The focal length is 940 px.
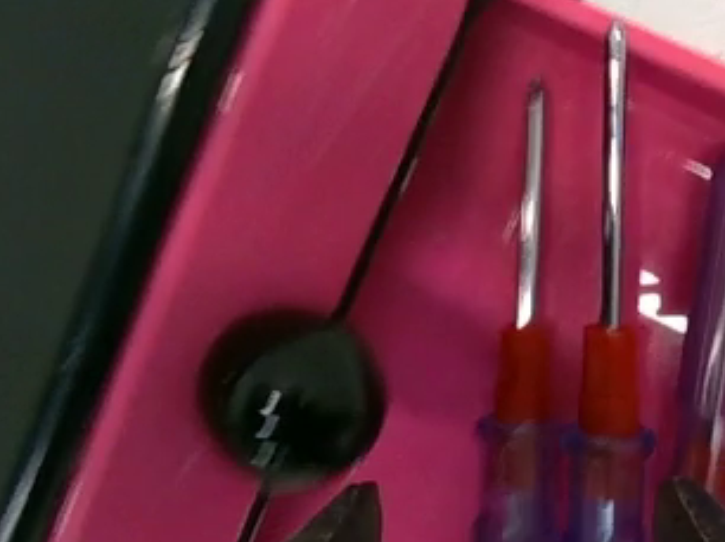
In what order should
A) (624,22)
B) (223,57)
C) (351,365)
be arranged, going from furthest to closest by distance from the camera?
1. (624,22)
2. (351,365)
3. (223,57)

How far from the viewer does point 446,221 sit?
0.217m

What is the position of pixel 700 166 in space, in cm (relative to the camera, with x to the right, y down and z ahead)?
(7.1, -2.2, 19.0)

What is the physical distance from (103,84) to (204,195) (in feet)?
0.069

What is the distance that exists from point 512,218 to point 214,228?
0.091 m

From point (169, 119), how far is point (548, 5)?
0.088m

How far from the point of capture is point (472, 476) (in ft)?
0.729

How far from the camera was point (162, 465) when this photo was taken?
15.6 cm

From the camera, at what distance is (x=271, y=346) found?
149mm

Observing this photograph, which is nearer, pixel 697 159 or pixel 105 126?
pixel 105 126

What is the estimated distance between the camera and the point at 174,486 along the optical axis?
0.527 ft

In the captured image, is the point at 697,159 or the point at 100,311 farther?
the point at 697,159

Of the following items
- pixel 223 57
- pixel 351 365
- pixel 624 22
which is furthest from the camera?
pixel 624 22

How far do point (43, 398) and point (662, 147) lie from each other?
12.8cm

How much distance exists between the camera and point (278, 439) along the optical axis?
14.6 cm

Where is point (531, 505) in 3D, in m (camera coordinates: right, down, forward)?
(0.037, 0.052, 0.201)

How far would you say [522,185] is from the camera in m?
0.208

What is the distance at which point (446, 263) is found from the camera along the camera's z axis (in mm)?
220

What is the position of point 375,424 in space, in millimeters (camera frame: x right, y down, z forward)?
(2, 26, 156)

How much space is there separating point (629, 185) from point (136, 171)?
0.348 ft

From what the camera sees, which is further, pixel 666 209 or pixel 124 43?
pixel 666 209

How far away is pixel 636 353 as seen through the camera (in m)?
0.191
